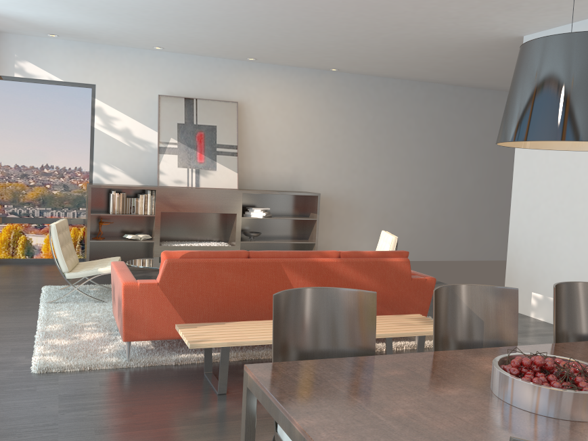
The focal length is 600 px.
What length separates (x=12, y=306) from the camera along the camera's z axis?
5887mm

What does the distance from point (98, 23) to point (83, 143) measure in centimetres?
199

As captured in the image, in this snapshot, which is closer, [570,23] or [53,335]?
[53,335]

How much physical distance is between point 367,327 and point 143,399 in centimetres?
182

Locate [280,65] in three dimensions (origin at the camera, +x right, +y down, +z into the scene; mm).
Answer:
(-215, -2451, 9475)

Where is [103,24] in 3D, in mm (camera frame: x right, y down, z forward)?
(-2322, -2391, 7225)

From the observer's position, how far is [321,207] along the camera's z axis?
997cm

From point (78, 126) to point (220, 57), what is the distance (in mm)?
2331

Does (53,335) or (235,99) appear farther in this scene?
(235,99)

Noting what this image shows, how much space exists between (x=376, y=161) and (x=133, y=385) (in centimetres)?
707

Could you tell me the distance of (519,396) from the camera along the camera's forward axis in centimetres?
203

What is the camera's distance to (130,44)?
330 inches

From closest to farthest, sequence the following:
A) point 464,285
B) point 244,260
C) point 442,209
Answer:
point 464,285
point 244,260
point 442,209

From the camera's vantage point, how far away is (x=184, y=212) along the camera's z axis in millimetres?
8452

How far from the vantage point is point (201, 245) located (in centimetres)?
860

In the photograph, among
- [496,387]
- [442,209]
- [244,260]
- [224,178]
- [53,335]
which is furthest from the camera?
[442,209]

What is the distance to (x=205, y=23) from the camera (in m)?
6.95

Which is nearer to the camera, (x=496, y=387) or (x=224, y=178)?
(x=496, y=387)

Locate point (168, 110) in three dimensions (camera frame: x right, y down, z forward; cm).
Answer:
(-184, -161, 873)

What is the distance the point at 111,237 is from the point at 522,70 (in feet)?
23.9

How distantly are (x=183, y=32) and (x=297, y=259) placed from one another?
415cm

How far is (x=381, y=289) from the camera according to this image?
4951 mm

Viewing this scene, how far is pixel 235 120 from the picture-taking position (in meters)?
9.10
